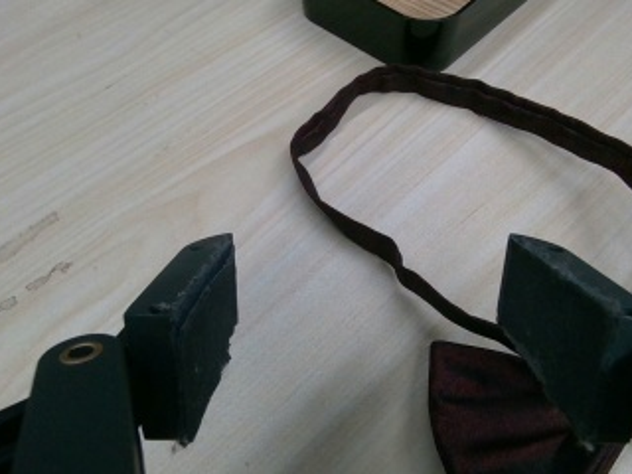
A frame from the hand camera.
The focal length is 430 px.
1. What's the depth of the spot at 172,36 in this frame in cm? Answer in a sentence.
The depth at the spot at 172,36 is 24.1 centimeters.
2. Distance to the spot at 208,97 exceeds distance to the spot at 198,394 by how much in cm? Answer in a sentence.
The depth of the spot at 208,97 minus the depth of the spot at 198,394 comes out to 13.7 centimeters.
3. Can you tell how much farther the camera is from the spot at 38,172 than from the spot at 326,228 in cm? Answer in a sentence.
The extra depth of the spot at 38,172 over the spot at 326,228 is 2.8 centimeters.
